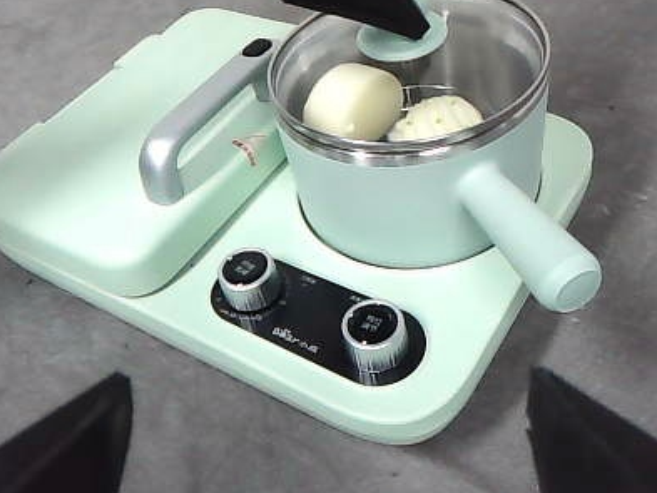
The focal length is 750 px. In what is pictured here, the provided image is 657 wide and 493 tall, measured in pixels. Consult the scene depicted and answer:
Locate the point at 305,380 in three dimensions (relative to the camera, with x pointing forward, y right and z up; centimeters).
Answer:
(39.4, -1.2, -6.9)

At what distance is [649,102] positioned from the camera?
57.5 cm

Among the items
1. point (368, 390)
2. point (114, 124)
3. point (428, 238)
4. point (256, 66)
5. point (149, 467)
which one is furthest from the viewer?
point (114, 124)

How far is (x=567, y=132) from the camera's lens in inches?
19.13

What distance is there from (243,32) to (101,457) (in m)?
0.51

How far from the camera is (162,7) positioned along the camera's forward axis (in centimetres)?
81.1

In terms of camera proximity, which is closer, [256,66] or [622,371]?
[622,371]

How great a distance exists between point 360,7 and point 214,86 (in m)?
0.12

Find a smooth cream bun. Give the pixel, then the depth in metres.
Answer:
(350, 101), 0.437 metres

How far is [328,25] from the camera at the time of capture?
18.12 inches

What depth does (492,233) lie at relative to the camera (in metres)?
0.37

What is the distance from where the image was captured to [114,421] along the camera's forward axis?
0.11 metres

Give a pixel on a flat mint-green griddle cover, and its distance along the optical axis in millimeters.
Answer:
(104, 174), 483 millimeters

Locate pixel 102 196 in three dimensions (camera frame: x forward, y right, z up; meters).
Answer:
(0.469, -0.141, 0.031)

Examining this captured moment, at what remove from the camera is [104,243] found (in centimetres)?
44.1

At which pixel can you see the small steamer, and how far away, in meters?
(405, 209), 0.395 meters

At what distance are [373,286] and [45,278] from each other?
9.02 inches

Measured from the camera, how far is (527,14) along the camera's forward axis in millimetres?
424

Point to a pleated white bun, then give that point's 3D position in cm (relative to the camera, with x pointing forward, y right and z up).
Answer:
(433, 117), at (41.7, 5.9, 7.2)

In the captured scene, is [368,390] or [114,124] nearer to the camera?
[368,390]

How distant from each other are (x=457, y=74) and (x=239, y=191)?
6.05 inches
